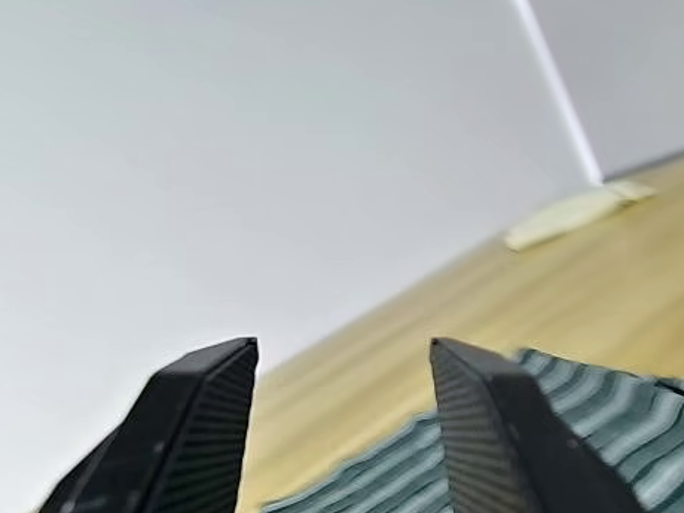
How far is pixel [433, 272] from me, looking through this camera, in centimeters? 82.6
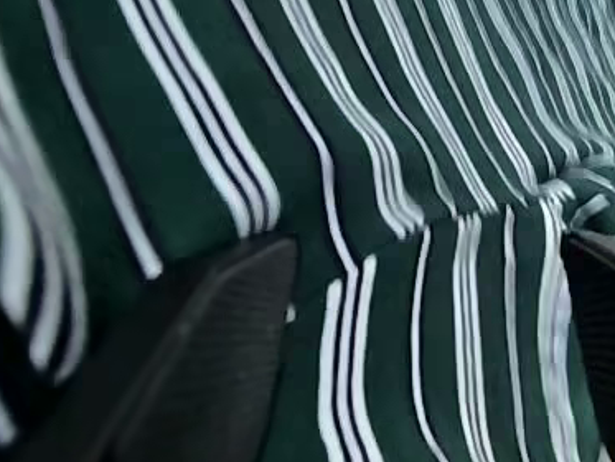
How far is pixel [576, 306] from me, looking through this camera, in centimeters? 8.3
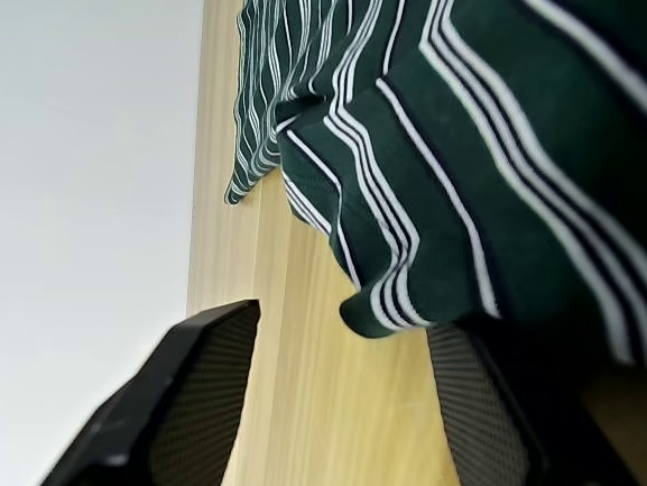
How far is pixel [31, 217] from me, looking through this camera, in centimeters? 54.5
